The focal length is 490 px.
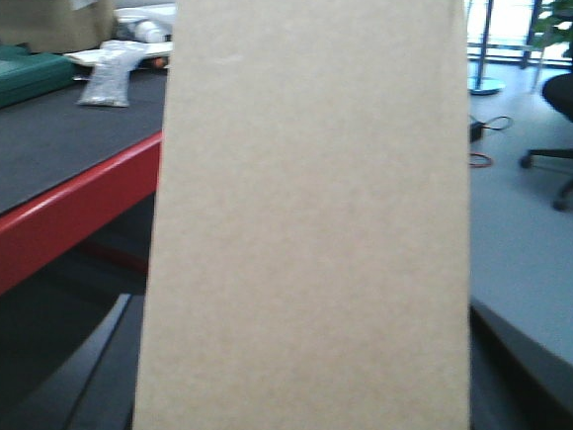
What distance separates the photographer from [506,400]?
0.264 feet

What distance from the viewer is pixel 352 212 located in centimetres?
7.9

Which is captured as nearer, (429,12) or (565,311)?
(429,12)

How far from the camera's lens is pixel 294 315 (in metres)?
0.078

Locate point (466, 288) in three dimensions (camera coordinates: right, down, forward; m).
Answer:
(0.028, 0.011, 0.077)

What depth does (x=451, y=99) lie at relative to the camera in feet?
0.261

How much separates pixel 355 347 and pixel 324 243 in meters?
0.016

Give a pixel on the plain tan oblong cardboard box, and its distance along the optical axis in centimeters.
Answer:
(304,218), 7.9 centimeters

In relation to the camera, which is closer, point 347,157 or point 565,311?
point 347,157

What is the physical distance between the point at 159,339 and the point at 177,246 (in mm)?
15

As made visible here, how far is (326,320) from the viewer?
77 mm

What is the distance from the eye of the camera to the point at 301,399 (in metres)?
0.076

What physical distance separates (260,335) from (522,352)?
0.043 metres

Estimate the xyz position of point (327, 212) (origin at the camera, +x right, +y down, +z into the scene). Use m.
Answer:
(0.007, 0.000, 0.079)

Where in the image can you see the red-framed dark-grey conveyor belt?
(49,158)

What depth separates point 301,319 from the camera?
78 millimetres

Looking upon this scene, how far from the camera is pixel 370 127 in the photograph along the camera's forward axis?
0.263 feet

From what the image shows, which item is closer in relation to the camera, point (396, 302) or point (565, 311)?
point (396, 302)
